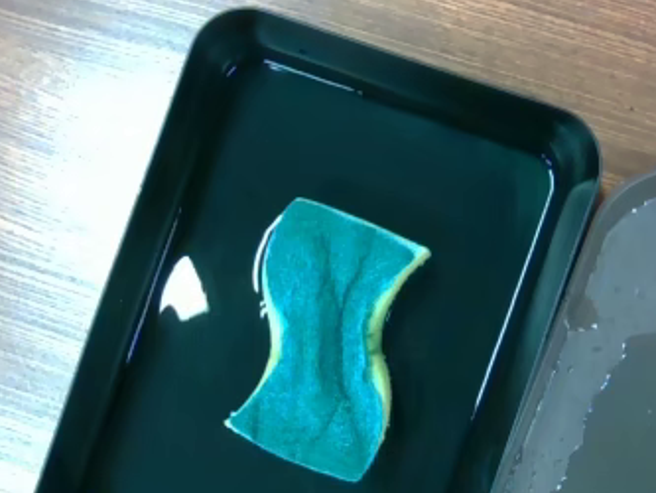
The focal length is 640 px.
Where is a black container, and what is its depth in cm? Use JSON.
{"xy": [156, 387], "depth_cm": 31.5}
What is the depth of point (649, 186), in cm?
30.0
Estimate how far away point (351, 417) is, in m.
0.28
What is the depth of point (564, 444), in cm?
30.6
